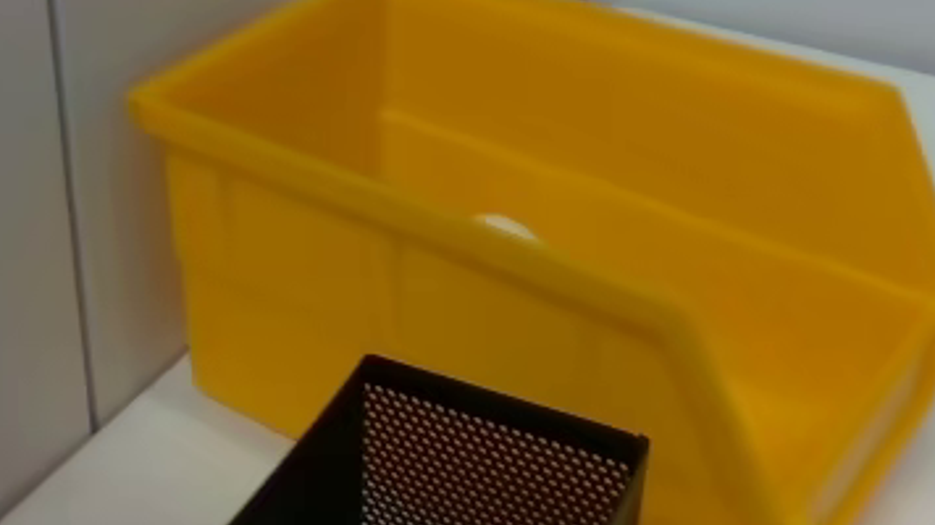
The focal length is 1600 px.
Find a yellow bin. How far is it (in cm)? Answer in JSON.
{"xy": [665, 232], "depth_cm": 53.6}
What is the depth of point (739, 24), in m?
0.803
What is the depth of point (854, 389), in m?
0.515
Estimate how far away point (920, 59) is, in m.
0.766
